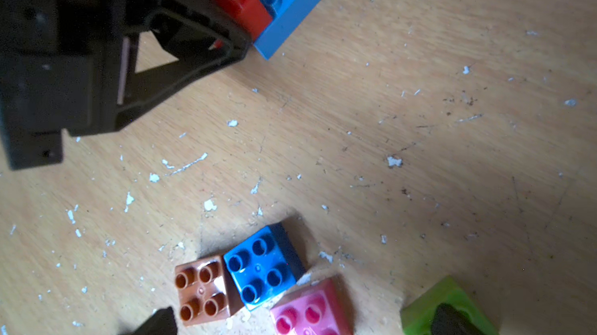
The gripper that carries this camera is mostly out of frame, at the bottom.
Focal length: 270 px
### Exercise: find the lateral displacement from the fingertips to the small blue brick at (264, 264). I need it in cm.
left 1.8 centimeters

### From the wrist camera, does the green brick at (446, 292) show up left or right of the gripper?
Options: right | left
right

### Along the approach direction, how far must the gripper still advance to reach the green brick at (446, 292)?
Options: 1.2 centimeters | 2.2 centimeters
2.2 centimeters

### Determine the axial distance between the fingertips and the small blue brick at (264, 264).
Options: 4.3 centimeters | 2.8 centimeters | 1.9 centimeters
4.3 centimeters

